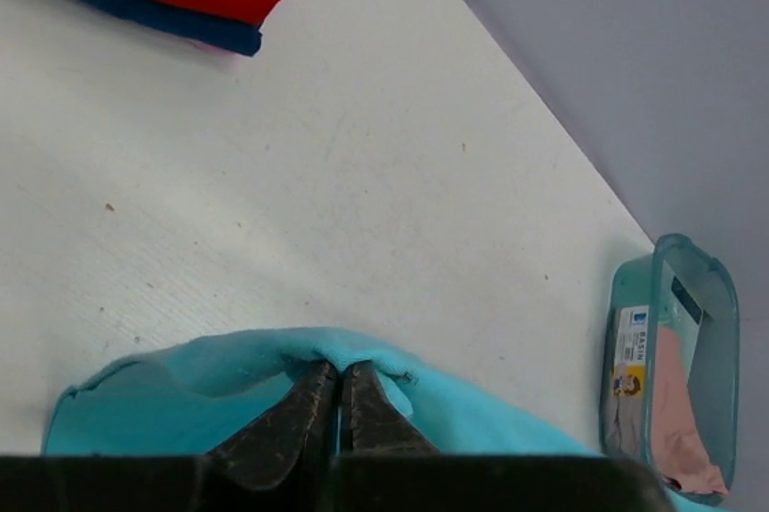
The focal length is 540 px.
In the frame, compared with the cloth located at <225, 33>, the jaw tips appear lower.
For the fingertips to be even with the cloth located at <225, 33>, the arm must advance 36.3 centimeters.
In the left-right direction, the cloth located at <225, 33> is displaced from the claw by 10.8 centimeters left.
